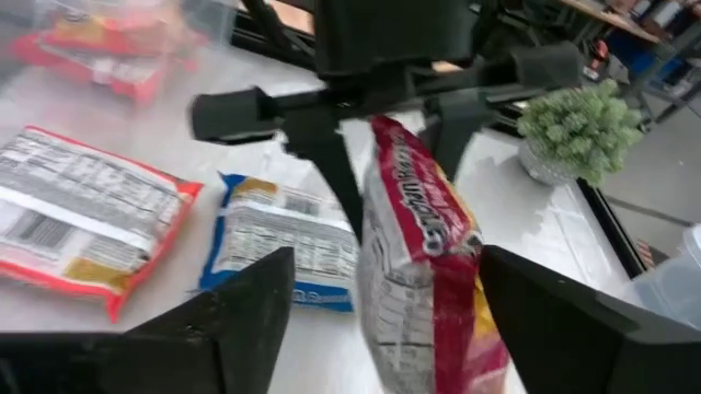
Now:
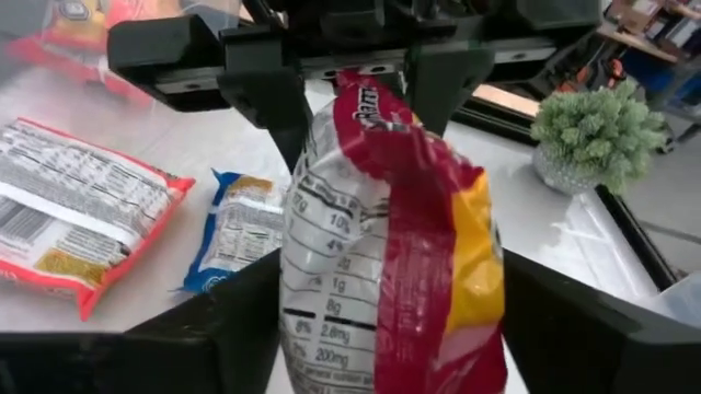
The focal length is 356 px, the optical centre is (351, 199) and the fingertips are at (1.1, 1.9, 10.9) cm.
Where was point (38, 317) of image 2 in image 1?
[68, 320]
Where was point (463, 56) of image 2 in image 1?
[475, 108]
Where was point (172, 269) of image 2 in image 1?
[187, 271]
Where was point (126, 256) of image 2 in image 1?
[146, 262]
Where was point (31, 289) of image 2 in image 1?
[61, 295]
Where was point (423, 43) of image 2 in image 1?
[440, 95]
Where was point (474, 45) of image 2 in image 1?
[483, 96]
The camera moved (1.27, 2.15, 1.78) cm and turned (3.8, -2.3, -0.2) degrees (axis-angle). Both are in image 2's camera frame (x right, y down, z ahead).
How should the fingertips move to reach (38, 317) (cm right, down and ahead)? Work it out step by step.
Same point in image 1: (68, 320)
Lens distortion: small
Corrected for the turn = (68, 320) rotated by (-3.8, 2.3, 0.2) degrees = (84, 342)
Parallax in x = 84 - 38 = 46 px
Pixels from centre = 84 - 351 = -267 px
Depth = (focal length * move right - pixels from centre * move ahead) / parallax = (356 * 1.27 - (-267) * 1.78) / 46 = (452.12 - (-475.26)) / 46 = 927.38 / 46 = 20.2 cm
Right of the camera ~ -18.0 cm
Down from the camera ~ 6.8 cm
From the fingertips = (right, down, depth) - fingertips = (-18.0, 6.8, 20.2) - (1.1, 1.9, 10.9) = (-19.1, 4.9, 9.3) cm
Would closing now pinch that exact spot? no
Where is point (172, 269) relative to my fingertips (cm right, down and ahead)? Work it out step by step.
Same point in image 1: (187, 271)
Lens distortion: small
Corrected for the turn = (187, 271) rotated by (-3.8, 2.3, 0.2) degrees = (201, 294)
Parallax in x = 201 - 172 = 29 px
Pixels from centre = 201 - 351 = -150 px
Depth = (focal length * move right - pixels from centre * move ahead) / parallax = (356 * 1.27 - (-150) * 1.78) / 29 = (452.12 - (-267)) / 29 = 719.12 / 29 = 24.8 cm
Right of the camera ~ -12.6 cm
Down from the camera ~ 5.0 cm
From the fingertips = (right, down, depth) - fingertips = (-12.6, 5.0, 24.8) - (1.1, 1.9, 10.9) = (-13.7, 3.1, 13.9) cm
Would closing now pinch that exact spot? no
